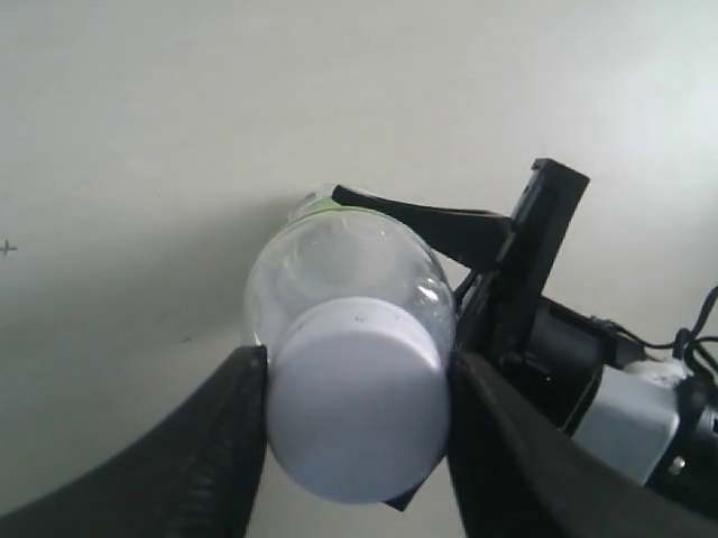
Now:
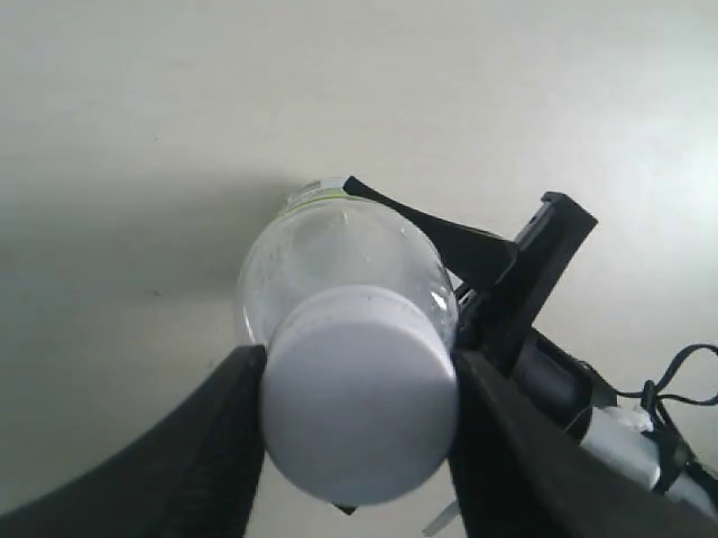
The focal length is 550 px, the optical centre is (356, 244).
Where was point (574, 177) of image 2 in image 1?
[581, 138]
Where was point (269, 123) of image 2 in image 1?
[262, 149]
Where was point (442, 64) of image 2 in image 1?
[420, 56]
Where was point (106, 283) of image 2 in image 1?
[137, 331]
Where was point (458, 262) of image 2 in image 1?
[454, 248]
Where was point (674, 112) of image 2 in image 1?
[673, 51]
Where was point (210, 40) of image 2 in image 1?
[190, 83]
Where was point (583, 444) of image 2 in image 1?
[599, 404]
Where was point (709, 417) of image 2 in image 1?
out of view
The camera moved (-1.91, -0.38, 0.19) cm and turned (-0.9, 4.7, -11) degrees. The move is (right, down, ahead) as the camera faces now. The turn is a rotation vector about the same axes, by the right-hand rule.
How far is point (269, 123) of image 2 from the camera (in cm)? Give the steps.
Same point in image 1: (262, 149)
Lens distortion: small
Without the rotation = (262, 149) rotated by (0.9, -4.7, 11) degrees = (236, 118)
Shift in x = 236 - 269 = -33 px
Pixels from centre = 236 - 356 = -120 px
Depth = (focal length * move right - pixels from centre * move ahead) / shift = (550 * (-1.91) - (-120) * 0.19) / (-33) = (-1050.5 - (-22.8)) / (-33) = -1027.7 / (-33) = 31.1 cm
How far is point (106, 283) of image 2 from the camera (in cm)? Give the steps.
Same point in image 1: (137, 331)
Lens distortion: small
Without the rotation = (137, 331) rotated by (0.9, -4.7, 11) degrees = (71, 276)
Shift in x = 71 - 106 = -35 px
Pixels from centre = 71 - 356 = -285 px
Depth = (focal length * move right - pixels from centre * move ahead) / shift = (550 * (-1.91) - (-285) * 0.19) / (-35) = (-1050.5 - (-54.15)) / (-35) = -996.35 / (-35) = 28.5 cm
